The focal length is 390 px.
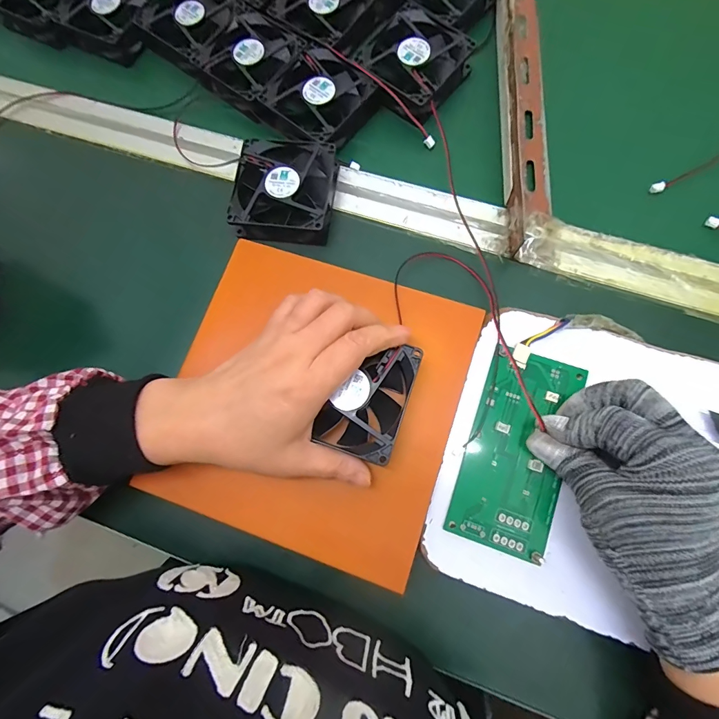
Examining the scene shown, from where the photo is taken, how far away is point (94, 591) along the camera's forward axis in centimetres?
22.6

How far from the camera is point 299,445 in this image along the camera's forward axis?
0.24m

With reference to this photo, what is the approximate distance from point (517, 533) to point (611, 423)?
9.5 centimetres

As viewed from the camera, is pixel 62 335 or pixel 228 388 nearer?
pixel 228 388

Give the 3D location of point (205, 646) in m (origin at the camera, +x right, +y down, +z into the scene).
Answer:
(-0.073, 0.137, 0.187)

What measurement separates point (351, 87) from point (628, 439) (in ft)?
1.13

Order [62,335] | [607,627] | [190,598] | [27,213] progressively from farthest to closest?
[27,213]
[62,335]
[607,627]
[190,598]

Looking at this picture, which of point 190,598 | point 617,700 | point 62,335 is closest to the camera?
point 190,598

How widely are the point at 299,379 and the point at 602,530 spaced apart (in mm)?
184

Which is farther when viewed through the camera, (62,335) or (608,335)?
(62,335)

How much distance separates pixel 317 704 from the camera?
18.0 cm

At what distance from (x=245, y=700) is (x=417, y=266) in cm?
28.8

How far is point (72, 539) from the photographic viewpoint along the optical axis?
39.0 cm

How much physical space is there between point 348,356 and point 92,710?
0.626 feet

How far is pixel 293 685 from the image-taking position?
0.18 meters

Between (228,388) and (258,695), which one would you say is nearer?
(258,695)

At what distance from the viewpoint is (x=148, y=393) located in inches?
9.32

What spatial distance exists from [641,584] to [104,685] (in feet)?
0.83

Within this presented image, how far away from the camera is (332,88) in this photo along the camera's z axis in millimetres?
339

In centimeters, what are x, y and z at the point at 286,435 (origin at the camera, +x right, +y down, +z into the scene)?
(-4.3, 4.5, 22.9)

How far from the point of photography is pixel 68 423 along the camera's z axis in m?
0.23

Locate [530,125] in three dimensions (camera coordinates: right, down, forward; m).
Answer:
(0.150, -0.206, 0.343)

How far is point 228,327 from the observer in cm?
31.9
